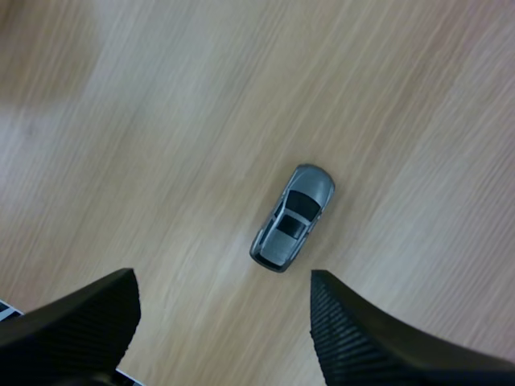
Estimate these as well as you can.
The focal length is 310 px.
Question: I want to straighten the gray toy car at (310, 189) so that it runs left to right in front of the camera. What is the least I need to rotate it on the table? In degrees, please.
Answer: 60

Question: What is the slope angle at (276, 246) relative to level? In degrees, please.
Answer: 6

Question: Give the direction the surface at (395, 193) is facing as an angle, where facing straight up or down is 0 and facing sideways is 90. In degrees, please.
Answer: 0

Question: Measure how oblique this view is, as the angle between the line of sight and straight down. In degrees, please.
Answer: 8

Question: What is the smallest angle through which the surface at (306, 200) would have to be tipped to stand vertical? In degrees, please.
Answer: 69

